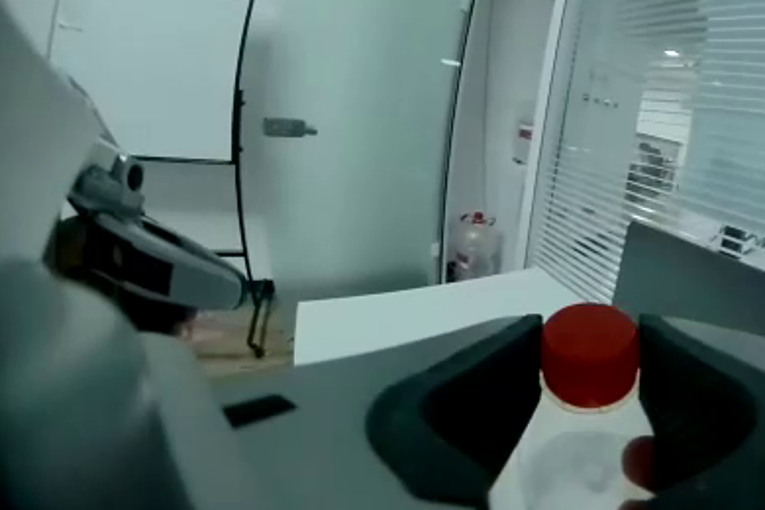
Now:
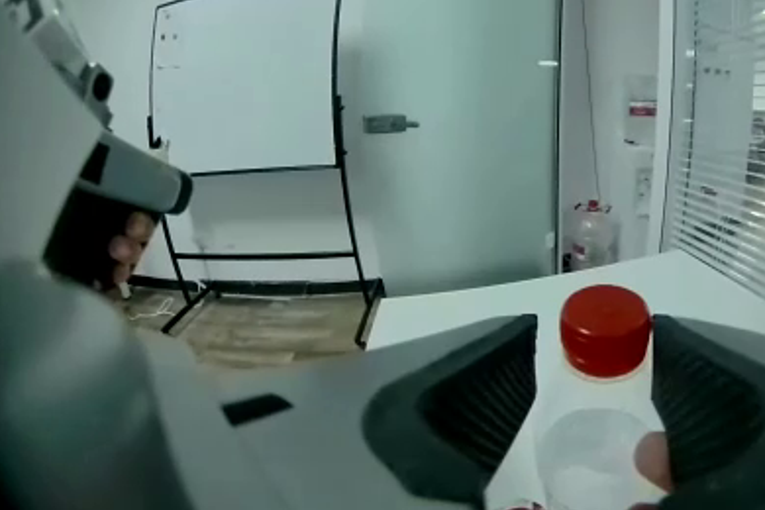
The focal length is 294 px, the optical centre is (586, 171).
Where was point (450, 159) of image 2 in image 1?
[344, 167]
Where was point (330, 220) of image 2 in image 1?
[220, 217]
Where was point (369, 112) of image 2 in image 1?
[270, 114]
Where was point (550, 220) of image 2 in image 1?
[436, 230]
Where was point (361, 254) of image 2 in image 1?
[251, 254]
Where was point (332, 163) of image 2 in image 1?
[227, 159]
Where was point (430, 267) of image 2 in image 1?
[318, 271]
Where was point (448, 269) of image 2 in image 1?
[335, 274]
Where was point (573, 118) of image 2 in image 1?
[466, 134]
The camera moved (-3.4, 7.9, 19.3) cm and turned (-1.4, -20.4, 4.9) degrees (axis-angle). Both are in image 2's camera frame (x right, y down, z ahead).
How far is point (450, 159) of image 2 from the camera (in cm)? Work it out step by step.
Match in image 1: (344, 167)
Lens distortion: too large to triangulate
Depth by eye: about 127.7 cm
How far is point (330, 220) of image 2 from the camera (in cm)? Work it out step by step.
Match in image 1: (220, 217)
Lens distortion: too large to triangulate
Depth by eye: about 117.3 cm
